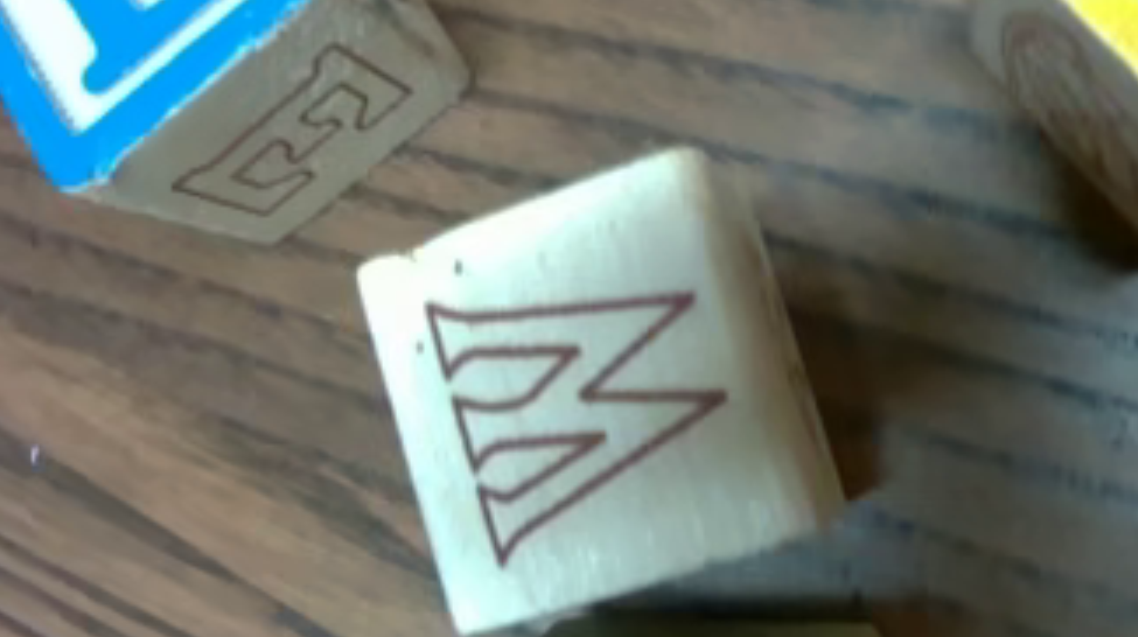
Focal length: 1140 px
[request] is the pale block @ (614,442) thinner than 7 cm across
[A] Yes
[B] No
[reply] [A] Yes
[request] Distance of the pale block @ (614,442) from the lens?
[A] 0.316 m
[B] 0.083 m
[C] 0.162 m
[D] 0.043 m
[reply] [B] 0.083 m
